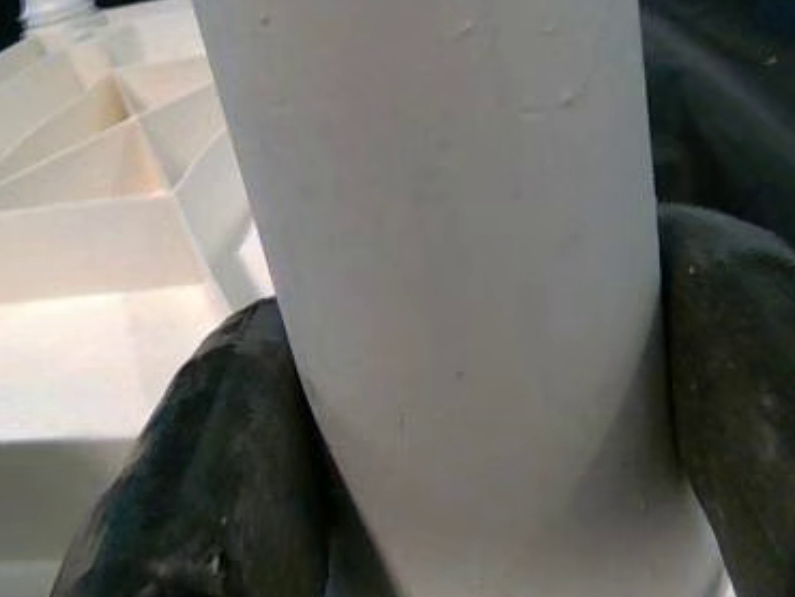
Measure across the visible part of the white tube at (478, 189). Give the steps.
True size ≈ 3.3 cm
Edges: (258, 220), (650, 165)
Size in pixels = √((650 - 258)² + (220 - 165)²) = 396 px
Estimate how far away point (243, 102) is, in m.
0.07
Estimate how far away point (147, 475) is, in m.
0.07
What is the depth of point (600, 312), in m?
0.07
